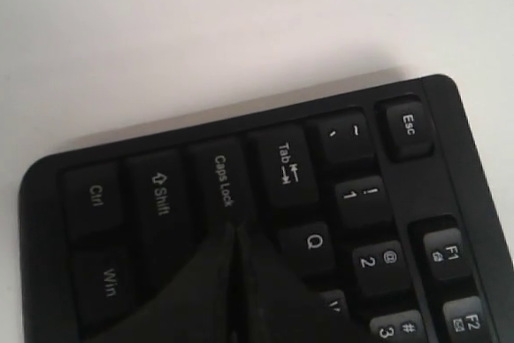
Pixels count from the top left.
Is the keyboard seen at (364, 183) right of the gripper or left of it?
right

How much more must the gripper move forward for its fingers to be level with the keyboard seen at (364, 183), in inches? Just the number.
0.4

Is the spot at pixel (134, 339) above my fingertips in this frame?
no

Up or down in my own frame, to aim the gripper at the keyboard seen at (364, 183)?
up

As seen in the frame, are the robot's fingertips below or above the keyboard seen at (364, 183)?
below

